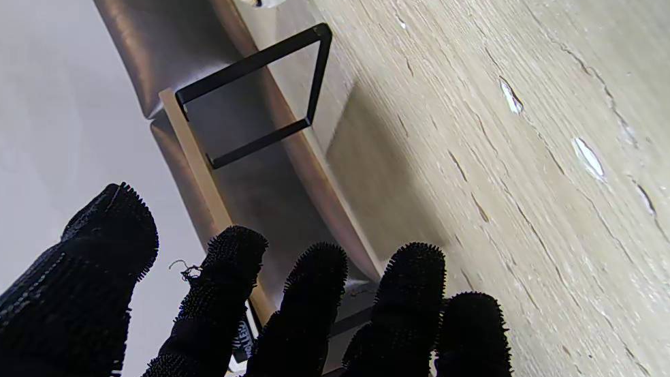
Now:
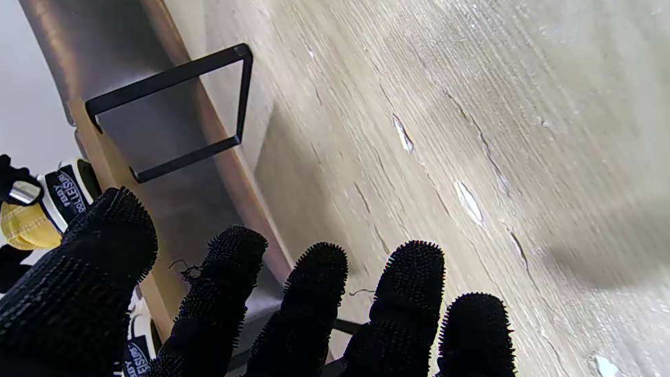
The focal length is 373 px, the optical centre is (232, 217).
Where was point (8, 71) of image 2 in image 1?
[90, 72]
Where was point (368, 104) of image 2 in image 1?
[469, 70]
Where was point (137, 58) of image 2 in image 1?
[205, 52]
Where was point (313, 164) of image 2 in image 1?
[399, 138]
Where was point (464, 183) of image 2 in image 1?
[582, 139]
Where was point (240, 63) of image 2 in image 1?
[316, 44]
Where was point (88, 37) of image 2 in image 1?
[159, 33]
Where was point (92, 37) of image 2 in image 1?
[163, 33]
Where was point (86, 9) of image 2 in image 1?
[156, 7]
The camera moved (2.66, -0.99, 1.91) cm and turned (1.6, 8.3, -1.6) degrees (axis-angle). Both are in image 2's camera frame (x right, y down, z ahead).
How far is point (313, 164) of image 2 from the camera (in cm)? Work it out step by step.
Match in image 1: (399, 138)
Lens distortion: small
Without the rotation = (399, 138) rotated by (-1.6, -8.3, 1.6) degrees = (339, 156)
Disparity in x = 339 - 313 = 26 px
Pixels from centre = 339 - 232 = 107 px
Depth = (focal length × move right - pixels from centre × move ahead) / disparity = (373 × 2.66 - 107 × 1.91) / 26 = (992.18 - 204.37) / 26 = 787.81 / 26 = 30.3 cm
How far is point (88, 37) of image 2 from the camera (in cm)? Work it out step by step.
Match in image 1: (159, 33)
Lens distortion: small
Without the rotation = (159, 33) rotated by (-1.6, -8.3, 1.6) degrees = (108, 36)
Disparity in x = 108 - 88 = 20 px
Pixels from centre = 108 - 232 = -124 px
Depth = (focal length × move right - pixels from centre × move ahead) / disparity = (373 × 2.66 - (-124) × 1.91) / 20 = (992.18 - (-236.84)) / 20 = 1229.02 / 20 = 61.5 cm
